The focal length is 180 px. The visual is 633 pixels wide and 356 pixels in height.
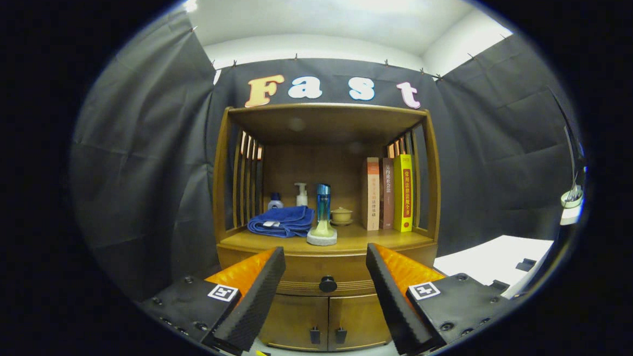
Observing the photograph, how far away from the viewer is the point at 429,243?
0.365 meters

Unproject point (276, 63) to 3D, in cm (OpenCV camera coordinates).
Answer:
(-35.7, -111.0, 118.3)

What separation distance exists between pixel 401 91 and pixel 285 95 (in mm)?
870

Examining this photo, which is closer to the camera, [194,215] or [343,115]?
[343,115]

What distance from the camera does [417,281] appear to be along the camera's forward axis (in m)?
0.074

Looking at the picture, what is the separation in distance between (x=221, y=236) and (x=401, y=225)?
20.94 inches

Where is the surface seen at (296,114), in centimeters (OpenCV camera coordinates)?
(-6.1, -21.1, 48.7)

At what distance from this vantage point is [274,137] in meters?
0.678

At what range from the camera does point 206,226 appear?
949mm

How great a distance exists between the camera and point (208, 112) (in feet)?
3.660

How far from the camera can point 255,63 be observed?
119.8 cm

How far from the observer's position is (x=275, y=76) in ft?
3.802

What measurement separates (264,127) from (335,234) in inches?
17.70

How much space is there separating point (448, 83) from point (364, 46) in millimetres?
909

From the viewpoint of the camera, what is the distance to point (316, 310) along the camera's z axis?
340 millimetres

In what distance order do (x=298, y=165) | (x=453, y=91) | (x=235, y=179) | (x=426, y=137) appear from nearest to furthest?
(x=426, y=137)
(x=235, y=179)
(x=298, y=165)
(x=453, y=91)

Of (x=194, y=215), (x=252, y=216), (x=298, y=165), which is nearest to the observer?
(x=252, y=216)

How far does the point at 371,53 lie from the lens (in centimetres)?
121.5

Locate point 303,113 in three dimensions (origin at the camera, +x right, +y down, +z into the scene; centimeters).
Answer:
(-3.9, -21.2, 47.7)

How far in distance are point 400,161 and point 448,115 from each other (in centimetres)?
106.8

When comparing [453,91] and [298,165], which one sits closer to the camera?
[298,165]

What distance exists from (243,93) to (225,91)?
0.662 ft

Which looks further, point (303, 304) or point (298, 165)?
point (298, 165)
